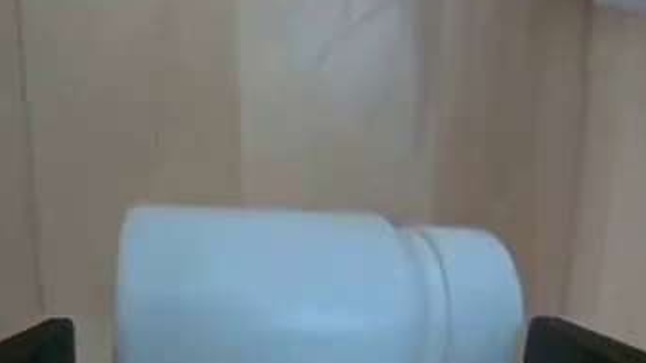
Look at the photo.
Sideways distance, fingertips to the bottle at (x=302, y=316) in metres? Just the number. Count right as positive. -0.001
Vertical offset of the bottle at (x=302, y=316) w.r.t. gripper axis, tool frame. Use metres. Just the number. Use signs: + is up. 0.008
